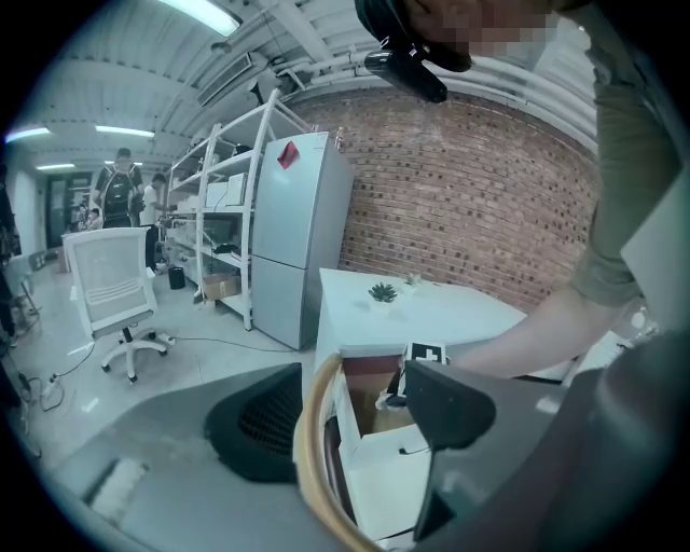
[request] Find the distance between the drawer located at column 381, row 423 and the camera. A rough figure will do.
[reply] About 34 cm.
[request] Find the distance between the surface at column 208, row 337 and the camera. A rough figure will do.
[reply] About 99 cm.
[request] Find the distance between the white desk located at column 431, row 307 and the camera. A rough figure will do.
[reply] About 54 cm.
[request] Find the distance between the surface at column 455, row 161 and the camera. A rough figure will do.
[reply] About 95 cm.
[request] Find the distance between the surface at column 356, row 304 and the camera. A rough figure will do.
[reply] About 46 cm.
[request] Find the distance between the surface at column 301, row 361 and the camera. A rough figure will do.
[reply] About 104 cm.
